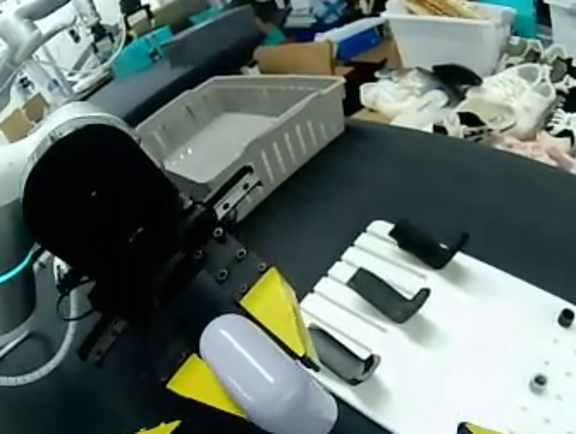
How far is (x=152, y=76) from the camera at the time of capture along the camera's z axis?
58.71 inches

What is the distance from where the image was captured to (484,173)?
36.6 cm

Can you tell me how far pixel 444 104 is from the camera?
86.7 centimetres

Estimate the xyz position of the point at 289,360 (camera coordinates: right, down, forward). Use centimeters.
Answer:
(0.0, 4.6, 11.1)

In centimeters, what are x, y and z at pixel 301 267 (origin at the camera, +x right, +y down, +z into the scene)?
(1.3, 4.9, 34.9)

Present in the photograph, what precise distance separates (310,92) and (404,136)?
0.158 metres

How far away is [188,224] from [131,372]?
0.242 meters

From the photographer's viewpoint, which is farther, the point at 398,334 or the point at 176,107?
the point at 176,107

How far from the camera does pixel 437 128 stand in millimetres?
754

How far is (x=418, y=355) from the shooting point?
0.237 m

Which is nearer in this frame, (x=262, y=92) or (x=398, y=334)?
(x=398, y=334)

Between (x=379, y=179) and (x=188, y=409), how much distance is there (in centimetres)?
31.4

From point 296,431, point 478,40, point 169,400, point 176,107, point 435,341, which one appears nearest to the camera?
point 296,431

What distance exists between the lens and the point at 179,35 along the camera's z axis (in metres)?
1.285

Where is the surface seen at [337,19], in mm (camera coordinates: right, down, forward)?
(416, -1927, 3116)

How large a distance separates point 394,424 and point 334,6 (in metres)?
3.683

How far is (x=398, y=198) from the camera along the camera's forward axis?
1.234 feet

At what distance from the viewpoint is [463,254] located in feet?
0.938

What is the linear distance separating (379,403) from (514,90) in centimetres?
89.1

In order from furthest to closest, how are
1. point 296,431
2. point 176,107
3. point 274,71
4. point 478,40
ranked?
1. point 274,71
2. point 478,40
3. point 176,107
4. point 296,431

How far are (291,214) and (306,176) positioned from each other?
0.228 feet

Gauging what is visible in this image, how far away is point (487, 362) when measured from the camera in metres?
0.213

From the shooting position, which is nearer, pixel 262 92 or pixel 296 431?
pixel 296 431
